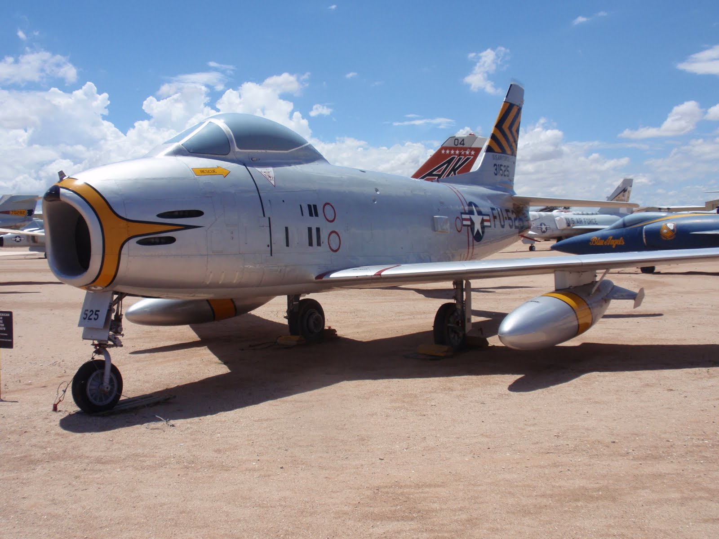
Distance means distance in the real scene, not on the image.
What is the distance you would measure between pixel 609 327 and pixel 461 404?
5550mm

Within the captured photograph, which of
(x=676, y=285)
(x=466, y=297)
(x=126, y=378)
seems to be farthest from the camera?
(x=676, y=285)

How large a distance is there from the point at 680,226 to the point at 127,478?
69.6 ft

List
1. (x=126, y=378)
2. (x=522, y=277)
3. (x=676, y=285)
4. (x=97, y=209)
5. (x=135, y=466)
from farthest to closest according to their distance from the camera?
(x=522, y=277) → (x=676, y=285) → (x=126, y=378) → (x=97, y=209) → (x=135, y=466)

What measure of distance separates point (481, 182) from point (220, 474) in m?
10.0

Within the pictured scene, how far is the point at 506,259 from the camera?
7.61 meters

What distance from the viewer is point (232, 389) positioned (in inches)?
262

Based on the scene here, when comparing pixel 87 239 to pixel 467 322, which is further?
pixel 467 322

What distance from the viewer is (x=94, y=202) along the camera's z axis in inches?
216

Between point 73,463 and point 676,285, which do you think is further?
point 676,285

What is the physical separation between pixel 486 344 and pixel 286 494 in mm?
5623

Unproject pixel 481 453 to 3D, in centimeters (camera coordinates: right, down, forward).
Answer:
(98, 148, 438)

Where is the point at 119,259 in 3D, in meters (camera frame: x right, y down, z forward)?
(-2.48, -0.10, 5.64)

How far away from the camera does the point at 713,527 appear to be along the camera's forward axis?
124 inches

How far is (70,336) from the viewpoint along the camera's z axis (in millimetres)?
10250

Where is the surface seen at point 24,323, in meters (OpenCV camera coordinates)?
(-7.13, 1.15, 11.61)

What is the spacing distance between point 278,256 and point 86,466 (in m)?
3.46

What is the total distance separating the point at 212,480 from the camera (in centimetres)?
401

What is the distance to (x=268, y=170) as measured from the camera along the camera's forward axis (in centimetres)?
742

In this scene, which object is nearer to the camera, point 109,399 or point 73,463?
point 73,463

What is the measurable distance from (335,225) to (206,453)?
4.10 m

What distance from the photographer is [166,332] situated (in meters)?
10.9

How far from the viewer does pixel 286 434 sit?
16.4ft
